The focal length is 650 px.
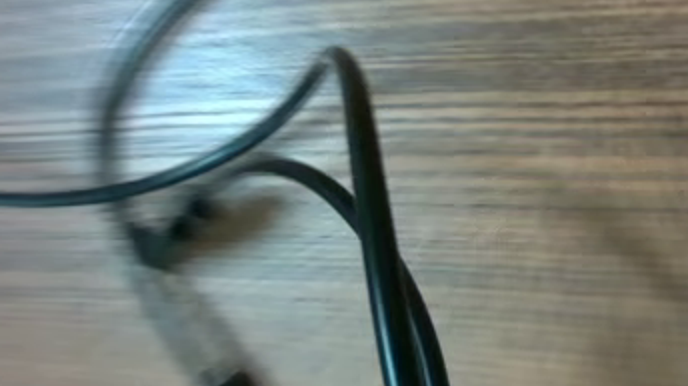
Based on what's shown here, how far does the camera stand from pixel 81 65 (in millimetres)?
172

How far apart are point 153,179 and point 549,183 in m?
0.095

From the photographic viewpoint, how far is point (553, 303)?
125mm

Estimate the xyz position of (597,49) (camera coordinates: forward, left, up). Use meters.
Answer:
(0.118, -0.048, 0.027)

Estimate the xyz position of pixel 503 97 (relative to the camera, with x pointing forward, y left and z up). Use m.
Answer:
(0.127, -0.032, 0.019)

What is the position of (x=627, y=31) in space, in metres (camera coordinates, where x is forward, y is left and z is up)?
(0.116, -0.053, 0.030)

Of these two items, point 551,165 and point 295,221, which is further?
point 295,221

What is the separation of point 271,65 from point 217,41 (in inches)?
0.59

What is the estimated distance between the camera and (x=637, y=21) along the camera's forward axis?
11.5cm

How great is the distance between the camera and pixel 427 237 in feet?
0.446

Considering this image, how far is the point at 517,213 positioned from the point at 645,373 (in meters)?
0.040

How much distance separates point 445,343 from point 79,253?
99 millimetres

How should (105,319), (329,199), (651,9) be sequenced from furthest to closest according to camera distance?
(105,319)
(329,199)
(651,9)

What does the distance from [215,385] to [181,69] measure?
2.98 inches

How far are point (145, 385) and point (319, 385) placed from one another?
49mm

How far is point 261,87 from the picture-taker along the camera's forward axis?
150 millimetres

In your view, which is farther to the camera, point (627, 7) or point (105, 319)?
point (105, 319)

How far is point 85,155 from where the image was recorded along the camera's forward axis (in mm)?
174

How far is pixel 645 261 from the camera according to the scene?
0.117 meters

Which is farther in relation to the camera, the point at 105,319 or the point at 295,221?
the point at 105,319

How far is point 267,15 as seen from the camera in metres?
0.148

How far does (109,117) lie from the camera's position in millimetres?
170

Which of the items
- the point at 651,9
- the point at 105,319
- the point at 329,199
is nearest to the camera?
the point at 651,9
